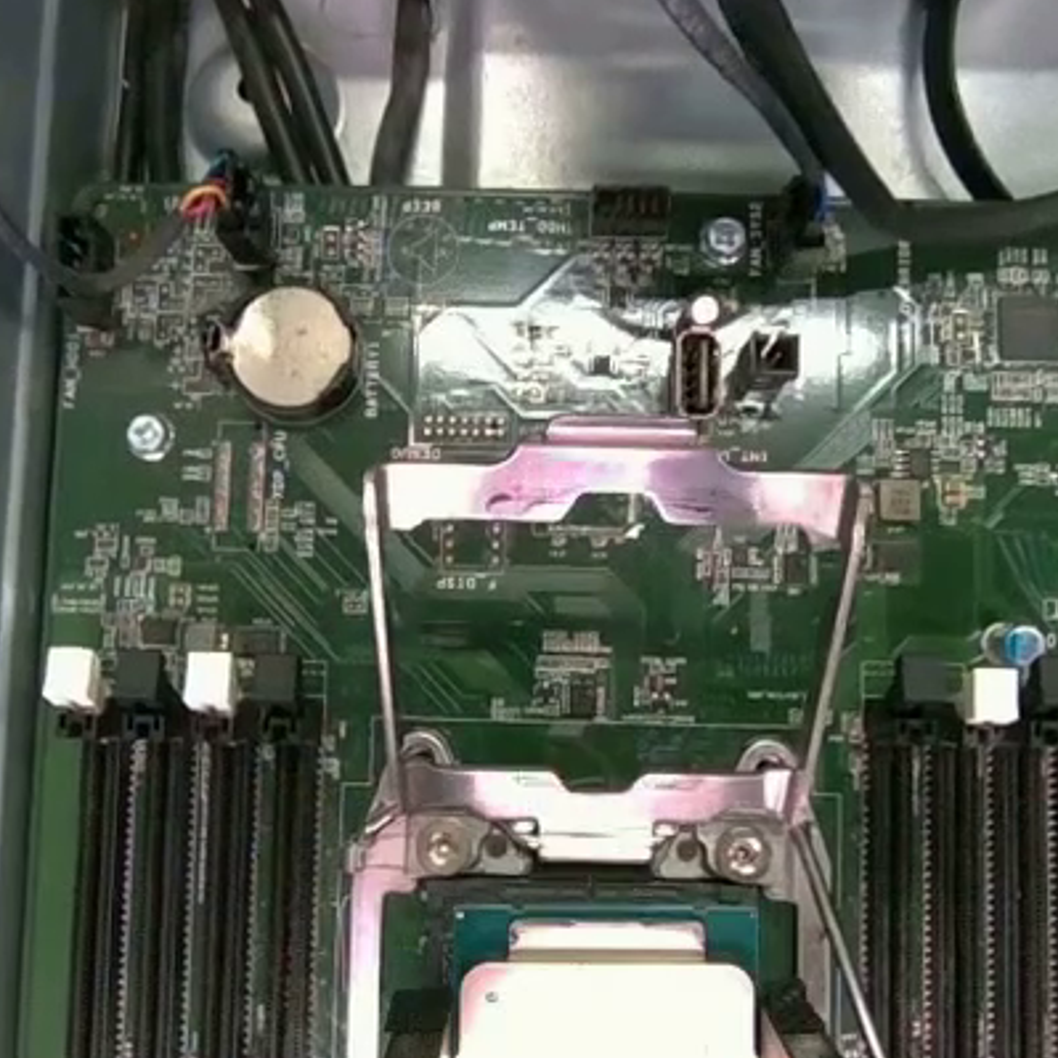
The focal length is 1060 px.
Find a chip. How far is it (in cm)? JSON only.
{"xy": [1030, 322], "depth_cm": 17.5}
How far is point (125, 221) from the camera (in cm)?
17.6
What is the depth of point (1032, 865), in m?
0.163
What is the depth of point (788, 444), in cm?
17.4
